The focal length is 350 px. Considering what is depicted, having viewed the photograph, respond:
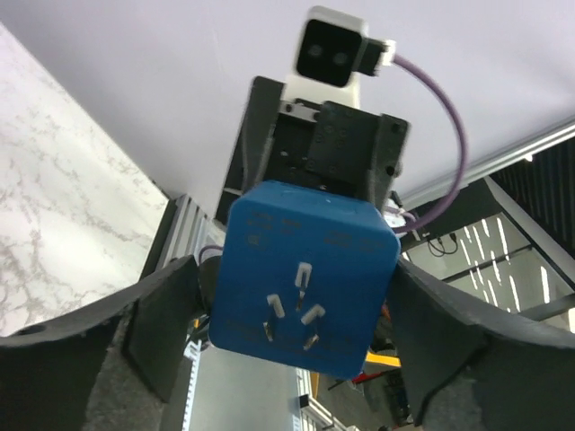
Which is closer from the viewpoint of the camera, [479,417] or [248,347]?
[479,417]

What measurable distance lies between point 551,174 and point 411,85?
3338 millimetres

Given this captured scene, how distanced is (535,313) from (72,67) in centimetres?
436.1

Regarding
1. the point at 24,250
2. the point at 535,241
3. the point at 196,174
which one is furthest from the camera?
the point at 535,241

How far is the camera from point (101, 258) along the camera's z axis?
516 mm

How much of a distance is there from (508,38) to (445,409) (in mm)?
794

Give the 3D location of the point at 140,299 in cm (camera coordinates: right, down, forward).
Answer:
(-4.1, 2.2, 9.5)

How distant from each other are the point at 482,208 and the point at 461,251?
11.897 ft

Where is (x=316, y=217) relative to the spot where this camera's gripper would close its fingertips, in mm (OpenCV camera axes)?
(10, -18, -28)

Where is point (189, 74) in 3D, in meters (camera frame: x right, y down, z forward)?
(-0.201, -0.275, 0.678)

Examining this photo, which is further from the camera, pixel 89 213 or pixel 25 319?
pixel 89 213

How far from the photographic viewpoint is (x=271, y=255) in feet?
0.401

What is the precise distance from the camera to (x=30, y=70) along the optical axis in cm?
55.3

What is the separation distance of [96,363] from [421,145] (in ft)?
2.691

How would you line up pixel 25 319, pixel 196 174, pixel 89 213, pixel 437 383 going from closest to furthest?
pixel 437 383, pixel 25 319, pixel 89 213, pixel 196 174

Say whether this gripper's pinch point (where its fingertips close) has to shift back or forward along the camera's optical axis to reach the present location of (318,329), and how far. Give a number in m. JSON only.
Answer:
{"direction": "back", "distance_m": 0.024}

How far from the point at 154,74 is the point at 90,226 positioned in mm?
326

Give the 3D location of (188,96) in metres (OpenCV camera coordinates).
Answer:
(-0.209, -0.241, 0.703)

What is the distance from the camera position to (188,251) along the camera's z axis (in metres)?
0.728

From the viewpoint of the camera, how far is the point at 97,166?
1.952 feet

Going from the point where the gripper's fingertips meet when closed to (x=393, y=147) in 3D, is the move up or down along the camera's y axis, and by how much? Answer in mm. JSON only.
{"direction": "up", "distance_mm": 63}

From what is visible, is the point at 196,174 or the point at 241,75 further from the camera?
the point at 196,174

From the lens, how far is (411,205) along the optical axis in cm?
86.8

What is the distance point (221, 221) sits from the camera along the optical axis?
0.749 ft

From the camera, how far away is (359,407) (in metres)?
3.551

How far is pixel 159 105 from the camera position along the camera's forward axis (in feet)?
2.320

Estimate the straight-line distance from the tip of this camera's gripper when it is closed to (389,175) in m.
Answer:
0.105
